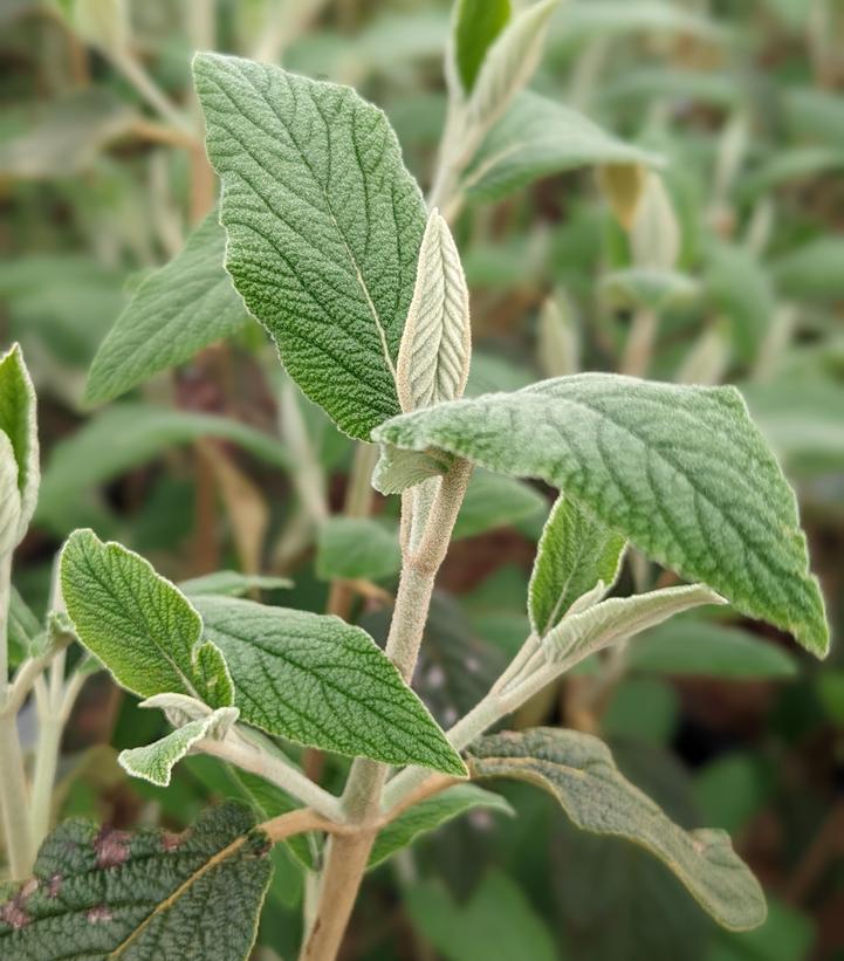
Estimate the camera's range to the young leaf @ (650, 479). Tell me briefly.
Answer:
The young leaf @ (650, 479) has a depth from the camera of 33.9 centimetres.
